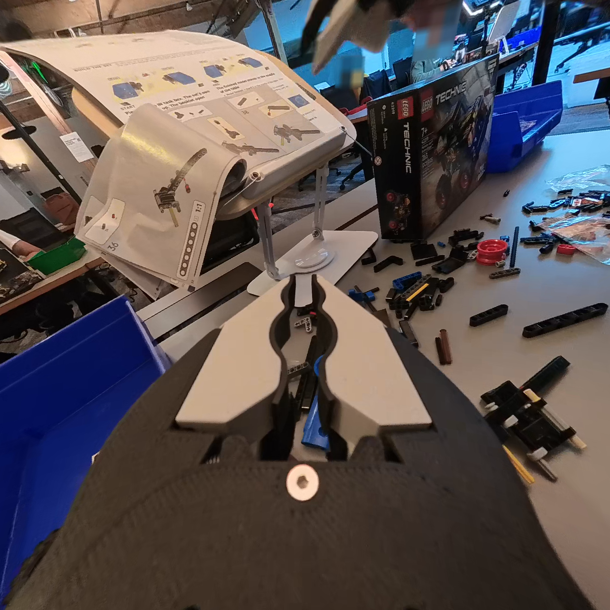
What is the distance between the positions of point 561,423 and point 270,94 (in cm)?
49.6

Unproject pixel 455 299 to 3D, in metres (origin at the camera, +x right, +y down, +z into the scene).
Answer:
(0.174, -0.006, 0.295)

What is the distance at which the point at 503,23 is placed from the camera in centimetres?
232.6

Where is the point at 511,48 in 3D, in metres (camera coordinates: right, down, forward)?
(2.126, -2.643, 2.636)

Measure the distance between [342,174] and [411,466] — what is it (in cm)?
420.0

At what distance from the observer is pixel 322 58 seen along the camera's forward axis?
10.05 inches

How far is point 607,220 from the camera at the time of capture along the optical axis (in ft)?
0.98

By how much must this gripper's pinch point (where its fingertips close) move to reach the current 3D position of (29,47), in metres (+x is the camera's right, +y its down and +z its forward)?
(-0.334, -0.295, 0.158)

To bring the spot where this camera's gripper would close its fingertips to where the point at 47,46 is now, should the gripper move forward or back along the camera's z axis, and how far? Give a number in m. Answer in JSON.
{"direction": "forward", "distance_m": 0.164}

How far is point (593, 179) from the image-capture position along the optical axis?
14.81 inches

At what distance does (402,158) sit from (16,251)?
2.28m

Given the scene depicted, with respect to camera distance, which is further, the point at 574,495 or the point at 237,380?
the point at 574,495

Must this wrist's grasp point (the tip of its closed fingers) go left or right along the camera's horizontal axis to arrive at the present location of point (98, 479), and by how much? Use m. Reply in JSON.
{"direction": "left", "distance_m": 0.043}

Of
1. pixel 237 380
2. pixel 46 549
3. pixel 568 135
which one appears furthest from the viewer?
pixel 568 135

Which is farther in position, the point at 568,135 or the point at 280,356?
the point at 568,135

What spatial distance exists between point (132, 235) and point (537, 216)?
525 mm

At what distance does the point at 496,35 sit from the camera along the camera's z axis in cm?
237.0

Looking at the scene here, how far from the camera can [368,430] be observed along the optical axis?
2.50 inches

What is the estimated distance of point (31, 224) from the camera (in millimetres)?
2757

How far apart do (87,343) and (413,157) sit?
0.50 m

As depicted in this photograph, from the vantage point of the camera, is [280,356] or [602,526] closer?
[280,356]

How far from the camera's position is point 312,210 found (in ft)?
9.81

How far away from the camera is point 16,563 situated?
0.22 metres

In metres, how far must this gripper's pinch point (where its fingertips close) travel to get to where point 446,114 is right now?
0.36

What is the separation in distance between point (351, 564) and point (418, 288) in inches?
12.38

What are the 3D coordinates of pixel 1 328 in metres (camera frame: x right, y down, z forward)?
(-1.550, 0.118, 1.307)

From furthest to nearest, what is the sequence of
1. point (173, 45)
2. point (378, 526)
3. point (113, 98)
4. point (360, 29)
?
1. point (173, 45)
2. point (113, 98)
3. point (360, 29)
4. point (378, 526)
